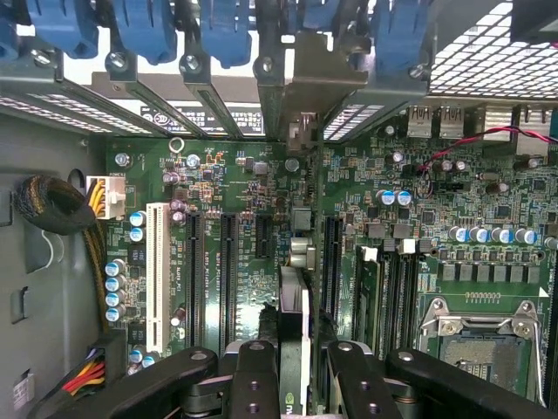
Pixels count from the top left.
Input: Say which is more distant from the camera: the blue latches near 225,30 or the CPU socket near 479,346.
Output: CPU socket
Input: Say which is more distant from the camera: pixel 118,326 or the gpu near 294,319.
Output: pixel 118,326
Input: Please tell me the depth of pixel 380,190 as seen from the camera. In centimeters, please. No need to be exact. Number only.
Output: 20
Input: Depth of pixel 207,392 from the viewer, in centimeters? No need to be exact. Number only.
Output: 9
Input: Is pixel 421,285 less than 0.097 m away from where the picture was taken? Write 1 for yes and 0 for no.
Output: 0
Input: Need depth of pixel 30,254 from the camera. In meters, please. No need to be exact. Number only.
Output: 0.15
